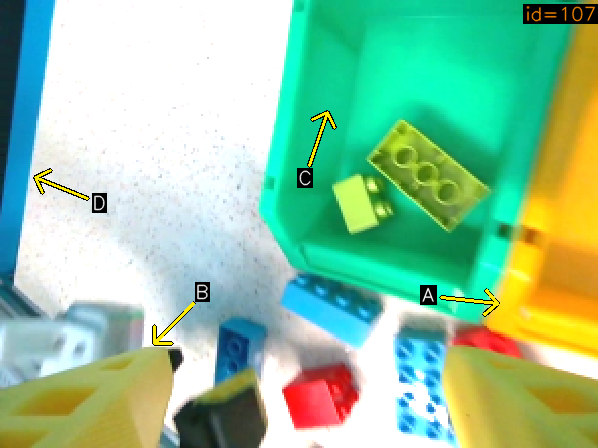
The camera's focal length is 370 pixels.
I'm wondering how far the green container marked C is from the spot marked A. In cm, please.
13.9 centimetres

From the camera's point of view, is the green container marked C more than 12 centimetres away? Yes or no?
yes

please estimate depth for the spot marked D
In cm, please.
44.3 centimetres

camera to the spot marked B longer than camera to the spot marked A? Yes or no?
yes

